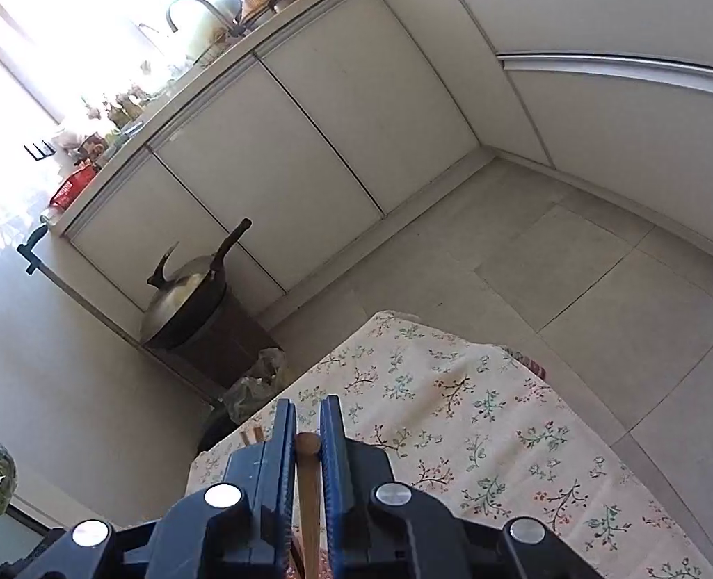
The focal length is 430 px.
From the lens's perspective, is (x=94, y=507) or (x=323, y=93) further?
(x=323, y=93)

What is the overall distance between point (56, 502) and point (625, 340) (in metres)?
0.997

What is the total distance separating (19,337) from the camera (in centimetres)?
73.5

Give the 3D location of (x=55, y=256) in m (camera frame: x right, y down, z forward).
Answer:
(-0.876, -0.109, 1.031)

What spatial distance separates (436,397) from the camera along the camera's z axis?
19.77 inches

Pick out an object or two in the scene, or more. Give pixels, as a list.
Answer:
- wooden chopstick (307, 516)

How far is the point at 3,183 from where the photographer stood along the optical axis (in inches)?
37.76

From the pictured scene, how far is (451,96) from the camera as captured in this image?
1.232m

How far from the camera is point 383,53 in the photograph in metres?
1.125

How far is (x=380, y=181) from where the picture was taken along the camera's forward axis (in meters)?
1.311

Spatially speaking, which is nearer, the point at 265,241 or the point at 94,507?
the point at 94,507

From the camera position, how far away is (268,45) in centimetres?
104.5

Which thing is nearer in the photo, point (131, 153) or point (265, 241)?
point (131, 153)

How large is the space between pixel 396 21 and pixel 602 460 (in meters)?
1.213

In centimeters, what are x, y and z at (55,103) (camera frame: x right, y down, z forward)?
(-131.4, -86.4, 144.3)

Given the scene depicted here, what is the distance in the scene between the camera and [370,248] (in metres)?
1.412

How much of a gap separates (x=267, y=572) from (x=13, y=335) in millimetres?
991

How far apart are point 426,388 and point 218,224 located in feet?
3.077
